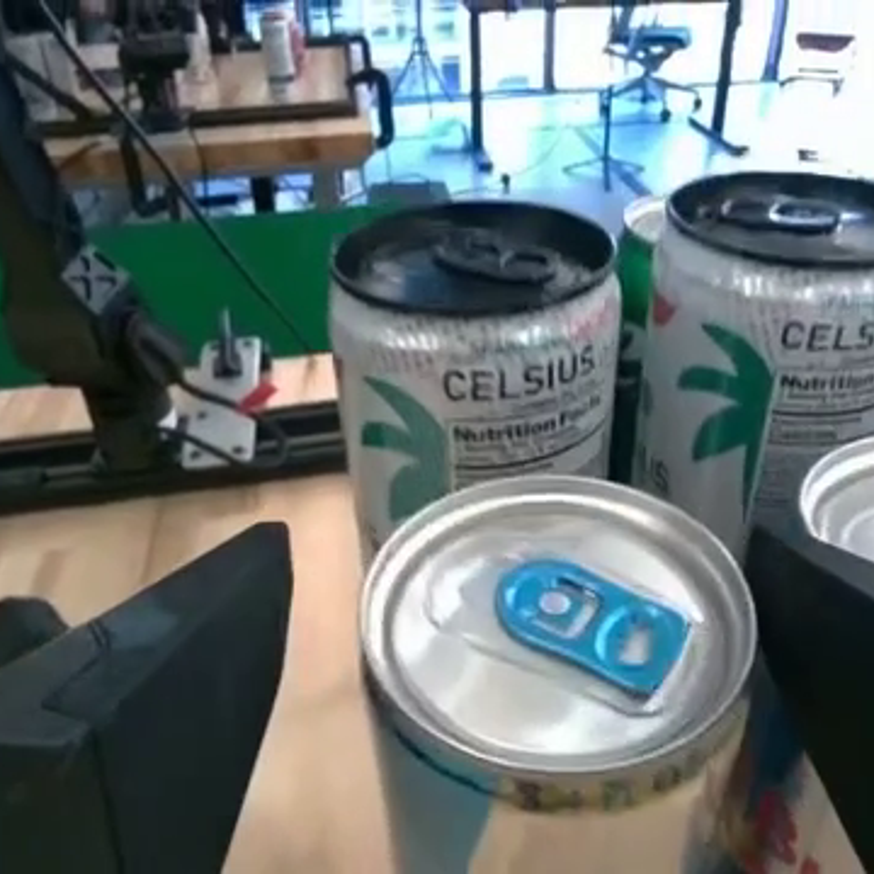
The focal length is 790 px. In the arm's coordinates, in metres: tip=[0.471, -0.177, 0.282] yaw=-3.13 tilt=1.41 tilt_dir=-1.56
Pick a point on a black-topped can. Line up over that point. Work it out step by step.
Black-topped can: pixel (477, 290)
Going straight down, the gripper lands at: (540, 573)
Gap right in the image: about -0.007 m
Gap up in the image: about 0.052 m
Image right, in the arm's axes = (cos(yaw), sin(yaw)) = (cos(-3.13), sin(-3.13)) = (-1.000, -0.012)
Image up, in the arm's axes = (-sin(yaw), cos(yaw)) = (0.012, -1.000)
Move = gap right * image right + gap up * image up = -0.007 * (-1.000, -0.012) + 0.052 * (0.012, -1.000) = (0.008, -0.052) m
Target = tip + move = (0.471, -0.177) + (0.008, -0.052) = (0.479, -0.229) m
Distance to move = sqrt(0.008^2 + (-0.052)^2) = 0.053 m
Lined up before moving (within 0.02 m)? 0.053 >= 0.02, so no
